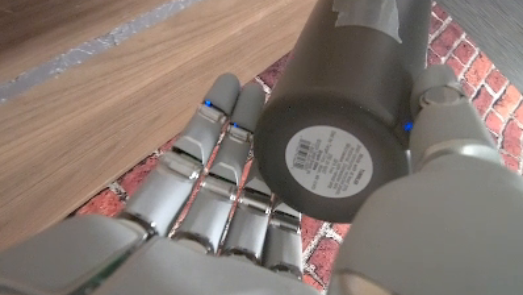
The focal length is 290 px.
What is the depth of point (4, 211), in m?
0.361
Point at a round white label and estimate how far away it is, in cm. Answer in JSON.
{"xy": [323, 144], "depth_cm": 10.6}
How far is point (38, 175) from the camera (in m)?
0.363
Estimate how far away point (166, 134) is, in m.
0.546
